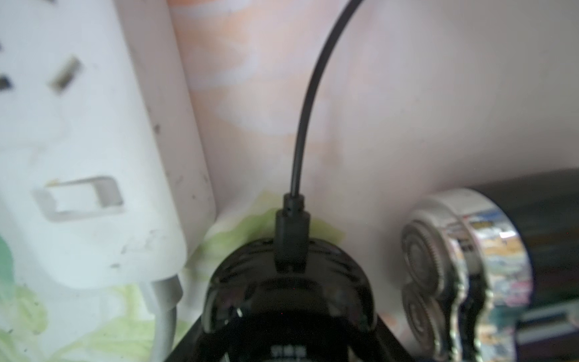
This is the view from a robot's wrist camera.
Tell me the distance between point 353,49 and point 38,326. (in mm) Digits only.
169
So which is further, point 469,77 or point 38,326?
point 38,326
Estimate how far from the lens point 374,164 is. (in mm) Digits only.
80
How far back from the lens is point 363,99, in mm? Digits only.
73
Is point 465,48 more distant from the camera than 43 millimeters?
Yes.
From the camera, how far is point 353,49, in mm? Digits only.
69
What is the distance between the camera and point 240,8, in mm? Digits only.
65
